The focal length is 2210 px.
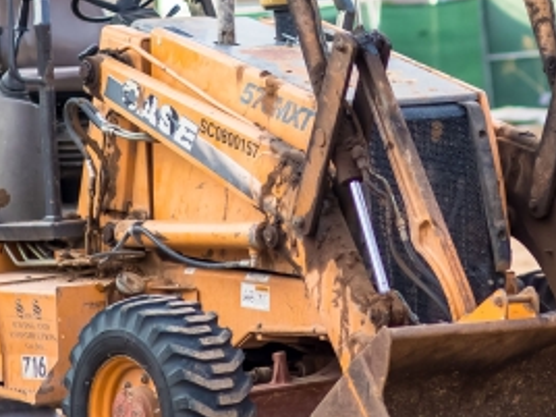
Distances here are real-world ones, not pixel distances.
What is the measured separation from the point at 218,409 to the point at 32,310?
4.47ft

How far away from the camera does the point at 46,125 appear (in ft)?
30.2

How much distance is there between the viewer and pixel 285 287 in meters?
8.30

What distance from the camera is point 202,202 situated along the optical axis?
28.7 ft

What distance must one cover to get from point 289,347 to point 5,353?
49.0 inches

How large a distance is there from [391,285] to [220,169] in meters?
0.91

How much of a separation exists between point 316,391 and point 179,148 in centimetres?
119

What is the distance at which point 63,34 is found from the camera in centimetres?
1005

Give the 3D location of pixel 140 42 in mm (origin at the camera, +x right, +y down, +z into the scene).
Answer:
(-568, -685, 9190)

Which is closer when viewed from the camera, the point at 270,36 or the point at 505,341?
the point at 505,341

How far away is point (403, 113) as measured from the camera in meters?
8.37

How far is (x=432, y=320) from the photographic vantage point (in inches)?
317

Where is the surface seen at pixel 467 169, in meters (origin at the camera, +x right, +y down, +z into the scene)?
(0.73, -0.15, 8.52)

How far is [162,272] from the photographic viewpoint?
8.93 metres

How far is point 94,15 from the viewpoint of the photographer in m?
10.1

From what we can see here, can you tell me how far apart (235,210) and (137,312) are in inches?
24.5

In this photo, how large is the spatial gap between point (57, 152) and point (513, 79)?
23.1m

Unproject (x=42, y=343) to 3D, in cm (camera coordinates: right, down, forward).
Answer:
(-95, 54, 894)

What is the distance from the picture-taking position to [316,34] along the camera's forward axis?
321 inches

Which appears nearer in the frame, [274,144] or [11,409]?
[274,144]
